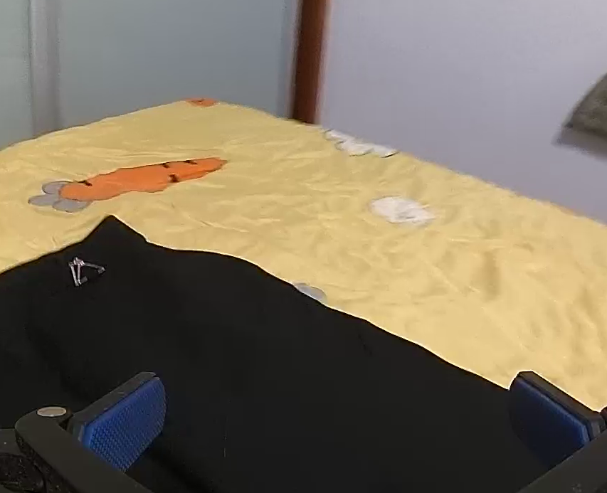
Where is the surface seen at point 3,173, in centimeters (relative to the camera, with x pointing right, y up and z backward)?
(-32.7, 7.9, -50.9)

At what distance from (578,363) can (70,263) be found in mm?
370

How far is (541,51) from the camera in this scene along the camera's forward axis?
1.091m

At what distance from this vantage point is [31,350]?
0.293m

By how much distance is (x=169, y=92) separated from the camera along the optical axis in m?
1.133

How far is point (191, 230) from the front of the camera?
1.450 ft

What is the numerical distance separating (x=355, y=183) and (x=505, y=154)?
0.810m

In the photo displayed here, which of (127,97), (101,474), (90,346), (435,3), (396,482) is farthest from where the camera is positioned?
(435,3)

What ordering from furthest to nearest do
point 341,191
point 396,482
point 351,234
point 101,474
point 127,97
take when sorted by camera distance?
point 127,97 → point 341,191 → point 351,234 → point 396,482 → point 101,474

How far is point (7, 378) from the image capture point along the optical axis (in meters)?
0.270

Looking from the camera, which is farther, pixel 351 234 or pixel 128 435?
pixel 351 234

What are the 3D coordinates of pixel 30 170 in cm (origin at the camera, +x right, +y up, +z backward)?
(-29.9, 8.3, -52.4)

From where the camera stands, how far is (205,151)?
613 millimetres

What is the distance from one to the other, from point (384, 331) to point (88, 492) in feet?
0.916

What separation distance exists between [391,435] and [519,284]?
0.213 metres

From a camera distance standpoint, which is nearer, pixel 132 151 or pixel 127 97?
pixel 132 151

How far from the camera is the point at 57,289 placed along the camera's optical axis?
34.7cm

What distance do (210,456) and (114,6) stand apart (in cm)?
95.8

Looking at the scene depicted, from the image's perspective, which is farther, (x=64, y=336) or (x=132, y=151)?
(x=132, y=151)

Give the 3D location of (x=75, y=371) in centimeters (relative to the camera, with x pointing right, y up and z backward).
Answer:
(-13.1, -7.0, -27.9)

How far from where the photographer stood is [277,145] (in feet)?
2.141

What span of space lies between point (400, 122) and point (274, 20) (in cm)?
43.3

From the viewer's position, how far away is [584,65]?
3.413 ft
